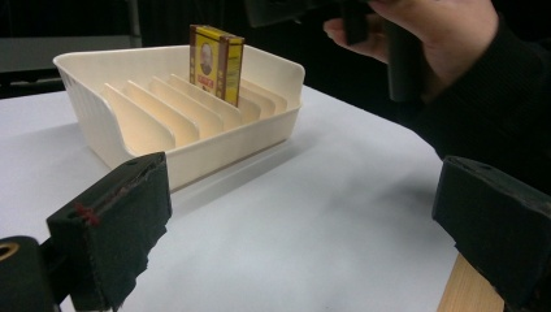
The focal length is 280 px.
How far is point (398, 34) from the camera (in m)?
0.208
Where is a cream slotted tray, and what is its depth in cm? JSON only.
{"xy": [146, 113], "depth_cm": 25.0}
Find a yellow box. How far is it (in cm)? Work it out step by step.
Pixel: (215, 46)
Opposite edges: (211, 93), (217, 29)
Apparent span = √((217 − 211)² + (93 − 29)²) = 64 px
Real span ≈ 6.4 cm
Depth = focal length × real span / apparent span = 280 × 6.4 / 64 = 28.0 cm
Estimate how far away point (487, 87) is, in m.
0.192
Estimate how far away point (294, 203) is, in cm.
27.6
